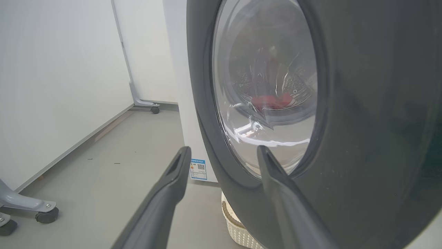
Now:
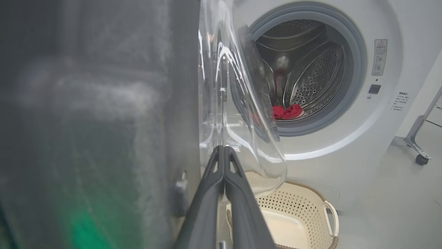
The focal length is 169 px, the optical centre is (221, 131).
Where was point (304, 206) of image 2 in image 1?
hidden
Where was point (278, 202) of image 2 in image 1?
hidden
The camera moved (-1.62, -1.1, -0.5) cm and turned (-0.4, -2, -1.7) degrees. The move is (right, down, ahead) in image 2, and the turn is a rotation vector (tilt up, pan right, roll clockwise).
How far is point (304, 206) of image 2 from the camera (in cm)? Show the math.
Match in image 1: hidden, so can't triangulate
Depth ≈ 51.0 cm
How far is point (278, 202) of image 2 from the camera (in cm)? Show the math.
Match in image 1: hidden, so can't triangulate
Depth ≈ 54.6 cm
